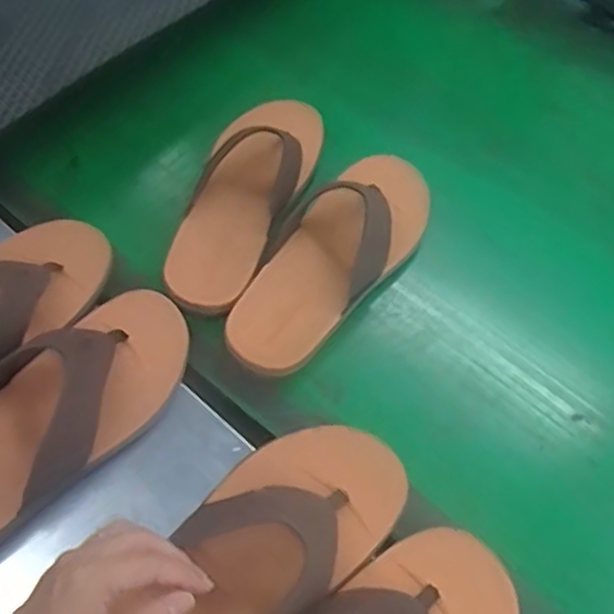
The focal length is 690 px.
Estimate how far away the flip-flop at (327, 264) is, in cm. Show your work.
Endpoints: (418, 170), (234, 356)
Real span ≈ 24.4 cm
Apparent span = sqrt((418 - 234)^2 + (356 - 170)^2) = 262 px
Depth = focal length * real span / apparent span = 690 * 24.4 / 262 = 64.3 cm
